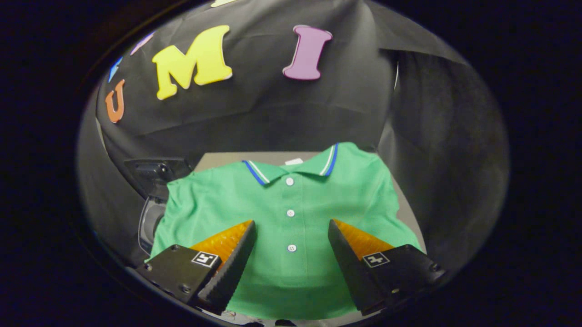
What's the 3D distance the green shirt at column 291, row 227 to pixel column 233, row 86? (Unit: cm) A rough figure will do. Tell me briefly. About 58 cm.
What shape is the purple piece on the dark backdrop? It is shaped like a capital letter I.
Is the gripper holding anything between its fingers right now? No, its fingers are apart with nothing gripped between them, though they are positioned over the green shirt.
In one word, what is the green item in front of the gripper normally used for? Wearing
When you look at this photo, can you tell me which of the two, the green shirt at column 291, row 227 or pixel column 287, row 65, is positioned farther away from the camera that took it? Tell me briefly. Pixel column 287, row 65 is the farther one.
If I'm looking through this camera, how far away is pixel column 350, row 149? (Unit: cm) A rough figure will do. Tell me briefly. Maybe 22 cm.
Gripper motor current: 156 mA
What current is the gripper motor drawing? The gripper motor is drawing 156 mA.
